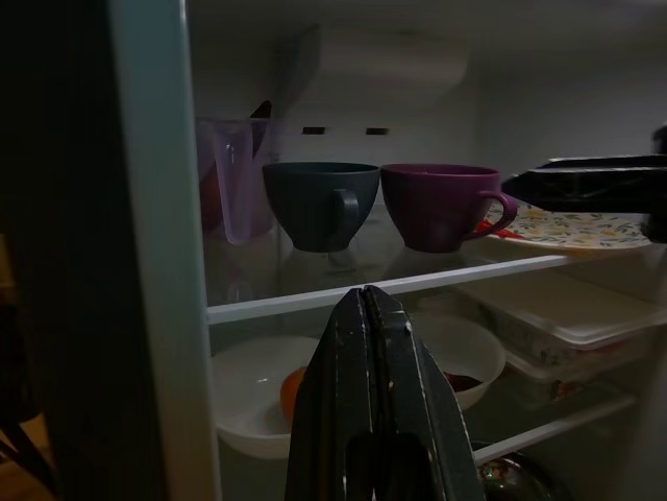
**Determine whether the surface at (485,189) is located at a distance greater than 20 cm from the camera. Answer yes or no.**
Yes

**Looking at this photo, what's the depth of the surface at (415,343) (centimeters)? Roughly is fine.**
8 cm.

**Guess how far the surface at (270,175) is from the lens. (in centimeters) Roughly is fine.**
That's 31 cm.

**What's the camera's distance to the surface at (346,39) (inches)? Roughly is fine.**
Roughly 14 in.

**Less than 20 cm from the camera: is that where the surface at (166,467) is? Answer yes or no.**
Yes

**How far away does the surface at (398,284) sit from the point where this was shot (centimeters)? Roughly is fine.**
About 28 cm from the camera.

